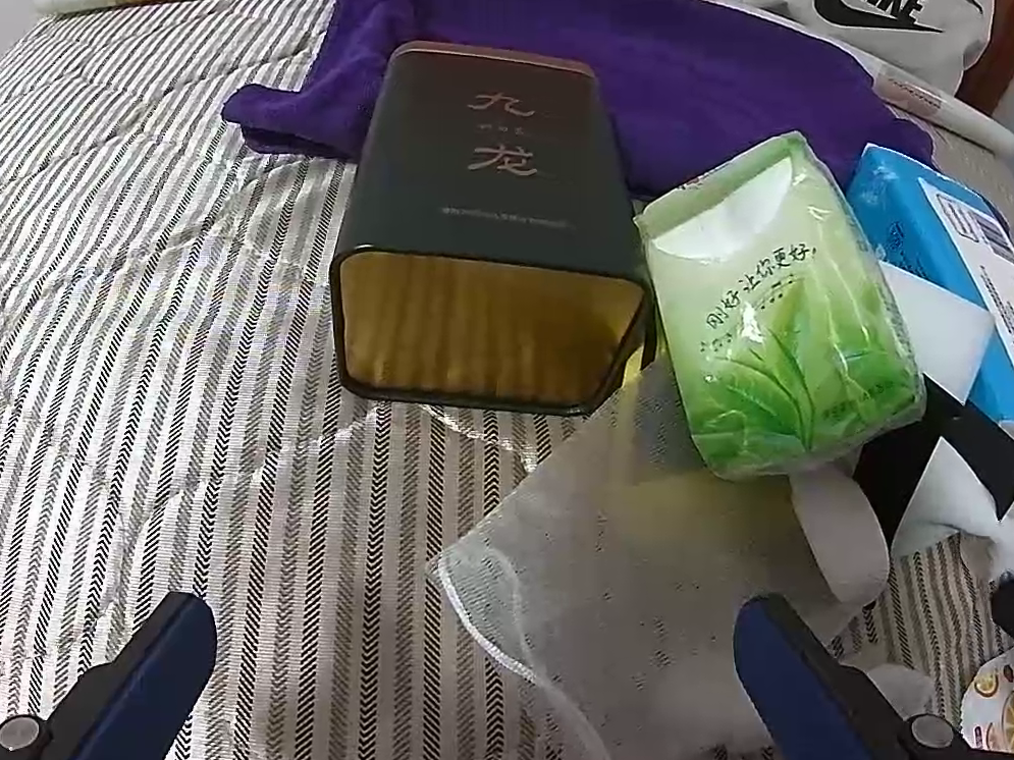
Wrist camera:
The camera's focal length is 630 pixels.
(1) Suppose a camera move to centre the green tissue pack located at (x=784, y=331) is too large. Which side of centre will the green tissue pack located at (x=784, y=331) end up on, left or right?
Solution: Left
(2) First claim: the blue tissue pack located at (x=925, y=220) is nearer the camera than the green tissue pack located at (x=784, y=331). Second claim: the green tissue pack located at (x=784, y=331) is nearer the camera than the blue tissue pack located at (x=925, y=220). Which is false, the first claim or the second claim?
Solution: The first claim
